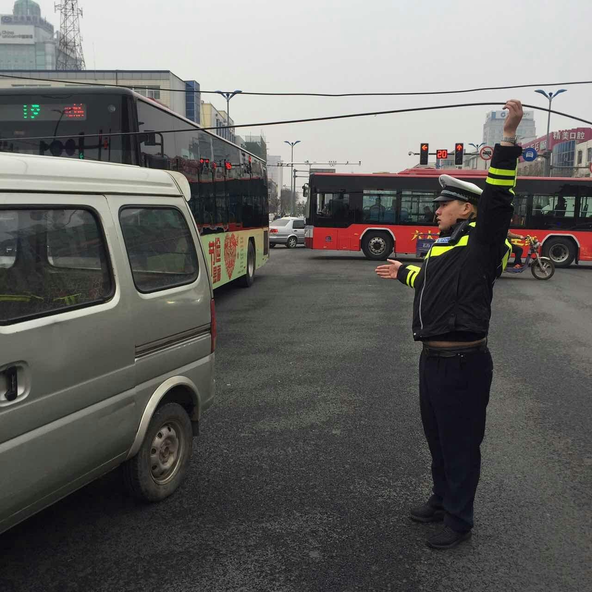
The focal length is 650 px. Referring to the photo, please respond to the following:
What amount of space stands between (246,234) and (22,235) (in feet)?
39.6

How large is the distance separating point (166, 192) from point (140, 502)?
1.88 m

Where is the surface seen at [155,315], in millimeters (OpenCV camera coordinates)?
(-793, 111, 3658)

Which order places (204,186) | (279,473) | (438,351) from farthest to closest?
(204,186)
(279,473)
(438,351)

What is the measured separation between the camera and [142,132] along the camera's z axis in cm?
762

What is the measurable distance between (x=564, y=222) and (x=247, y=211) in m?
13.3

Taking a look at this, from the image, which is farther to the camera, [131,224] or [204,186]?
[204,186]

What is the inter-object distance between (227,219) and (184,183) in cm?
846

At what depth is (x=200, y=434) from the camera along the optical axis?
201 inches

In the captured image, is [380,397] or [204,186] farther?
[204,186]

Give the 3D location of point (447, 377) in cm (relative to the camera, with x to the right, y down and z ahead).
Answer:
(78, 42, 335)

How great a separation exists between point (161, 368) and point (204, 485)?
92 cm

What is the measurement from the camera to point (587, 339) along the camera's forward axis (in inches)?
366

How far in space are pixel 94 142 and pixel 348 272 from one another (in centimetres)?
1214

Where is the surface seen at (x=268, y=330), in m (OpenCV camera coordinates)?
(-0.42, 0.52, 9.82)

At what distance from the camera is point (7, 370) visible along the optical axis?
265cm

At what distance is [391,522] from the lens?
3.67 m

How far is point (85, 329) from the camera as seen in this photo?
10.2ft

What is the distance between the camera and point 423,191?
76.5 feet

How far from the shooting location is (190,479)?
13.9 feet

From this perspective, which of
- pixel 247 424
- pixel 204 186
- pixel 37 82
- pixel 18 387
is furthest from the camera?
pixel 37 82

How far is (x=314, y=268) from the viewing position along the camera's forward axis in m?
20.5

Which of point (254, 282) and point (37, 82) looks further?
point (37, 82)
